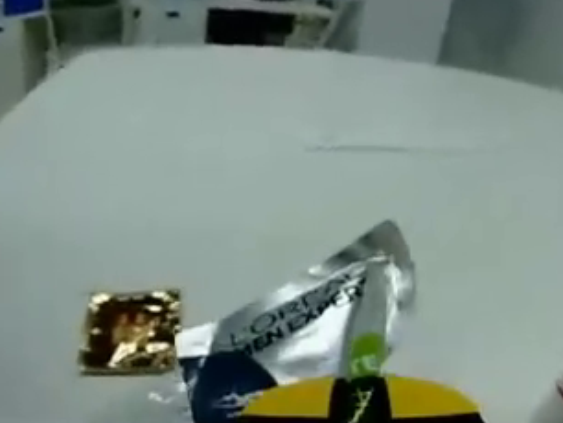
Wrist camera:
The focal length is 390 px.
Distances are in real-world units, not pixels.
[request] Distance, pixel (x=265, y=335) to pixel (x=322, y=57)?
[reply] Best guess: 35.4 in.
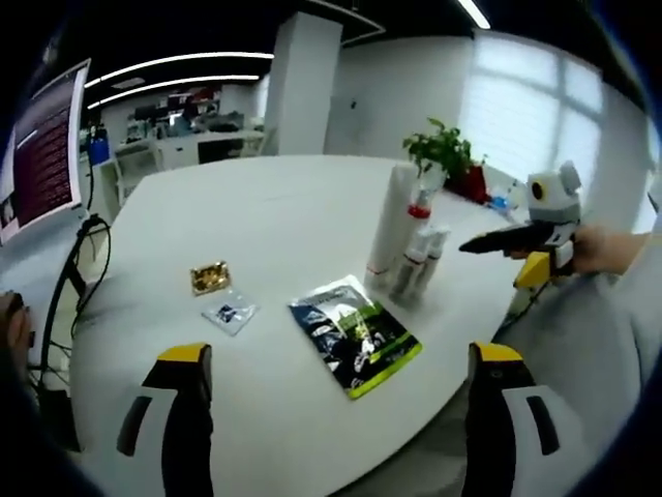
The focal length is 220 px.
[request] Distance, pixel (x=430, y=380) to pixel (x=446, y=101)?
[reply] Best guess: 112.5 in.
